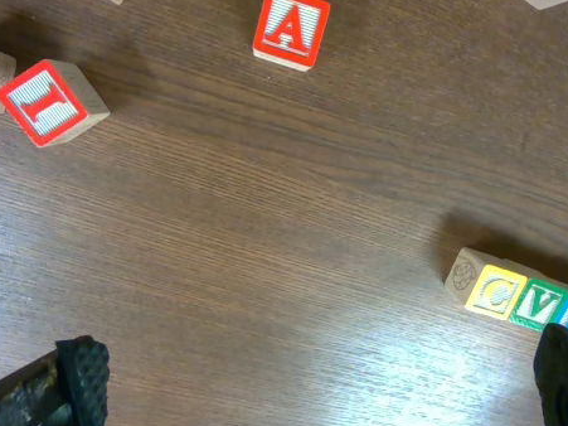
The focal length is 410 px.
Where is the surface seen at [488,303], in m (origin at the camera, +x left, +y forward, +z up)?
(-0.121, 0.234, -0.053)

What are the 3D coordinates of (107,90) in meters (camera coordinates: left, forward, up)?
(0.093, 0.222, 0.065)

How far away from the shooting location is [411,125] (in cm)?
23.5

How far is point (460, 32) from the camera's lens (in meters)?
0.222

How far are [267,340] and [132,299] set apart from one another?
0.088 metres

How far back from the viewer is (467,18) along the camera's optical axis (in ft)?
0.723

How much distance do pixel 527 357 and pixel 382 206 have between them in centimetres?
16.1

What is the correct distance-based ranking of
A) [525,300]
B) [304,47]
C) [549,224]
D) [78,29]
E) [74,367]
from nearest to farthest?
[74,367], [304,47], [78,29], [525,300], [549,224]

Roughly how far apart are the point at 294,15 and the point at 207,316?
180 millimetres

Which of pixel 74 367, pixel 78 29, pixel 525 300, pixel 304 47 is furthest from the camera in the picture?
pixel 525 300

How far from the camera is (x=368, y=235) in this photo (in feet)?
0.823

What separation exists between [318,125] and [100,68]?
0.391 feet

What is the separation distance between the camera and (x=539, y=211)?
252 mm

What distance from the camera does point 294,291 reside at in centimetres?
25.8

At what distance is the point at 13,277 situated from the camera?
0.247 meters

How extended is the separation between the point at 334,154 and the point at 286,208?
42 millimetres

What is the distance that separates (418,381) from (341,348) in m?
0.063

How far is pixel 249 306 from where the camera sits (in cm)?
26.0

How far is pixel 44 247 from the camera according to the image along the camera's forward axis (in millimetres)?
243

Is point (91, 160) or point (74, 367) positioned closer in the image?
point (74, 367)

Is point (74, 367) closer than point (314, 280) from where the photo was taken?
Yes

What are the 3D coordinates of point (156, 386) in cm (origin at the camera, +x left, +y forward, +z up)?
(8.2, 27.1, -11.3)

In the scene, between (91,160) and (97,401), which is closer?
(97,401)
